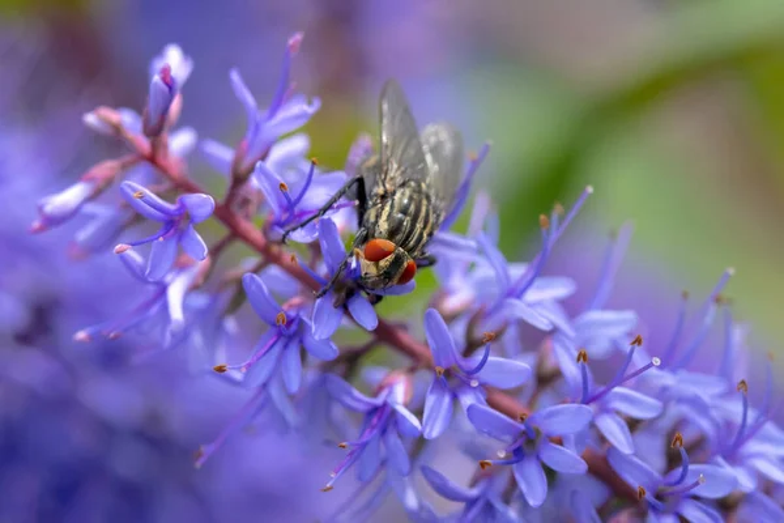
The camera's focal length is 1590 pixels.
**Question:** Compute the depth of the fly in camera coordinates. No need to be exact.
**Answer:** 8 centimetres.

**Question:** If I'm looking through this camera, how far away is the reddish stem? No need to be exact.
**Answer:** 8 centimetres.

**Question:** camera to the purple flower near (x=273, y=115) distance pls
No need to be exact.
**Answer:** 8 centimetres.

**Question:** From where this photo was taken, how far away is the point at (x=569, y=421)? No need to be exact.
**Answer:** 7 centimetres.

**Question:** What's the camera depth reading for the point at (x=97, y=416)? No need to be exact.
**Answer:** 10 centimetres.

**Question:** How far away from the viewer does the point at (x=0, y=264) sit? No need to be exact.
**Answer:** 10 centimetres.

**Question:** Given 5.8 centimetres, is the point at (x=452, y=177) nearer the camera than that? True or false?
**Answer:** False.

